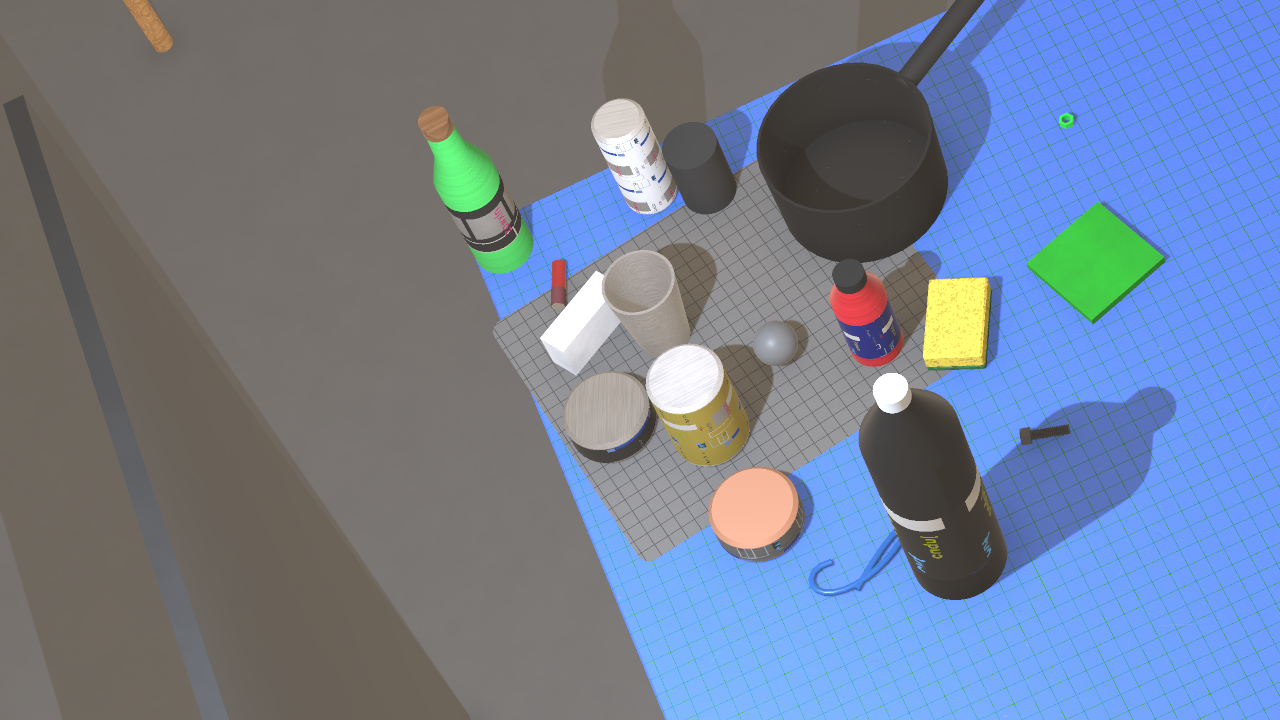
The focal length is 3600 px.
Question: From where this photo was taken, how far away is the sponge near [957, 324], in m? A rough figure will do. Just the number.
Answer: 3.4

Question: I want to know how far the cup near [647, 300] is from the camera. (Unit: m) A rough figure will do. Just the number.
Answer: 3.4

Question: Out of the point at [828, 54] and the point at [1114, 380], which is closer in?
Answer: point at [1114, 380]

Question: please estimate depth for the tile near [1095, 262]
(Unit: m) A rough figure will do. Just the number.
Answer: 3.4

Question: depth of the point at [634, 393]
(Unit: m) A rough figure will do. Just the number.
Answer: 3.4

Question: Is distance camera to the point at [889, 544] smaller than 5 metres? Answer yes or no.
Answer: Yes.

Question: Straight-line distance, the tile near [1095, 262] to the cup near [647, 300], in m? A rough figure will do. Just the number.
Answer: 0.4

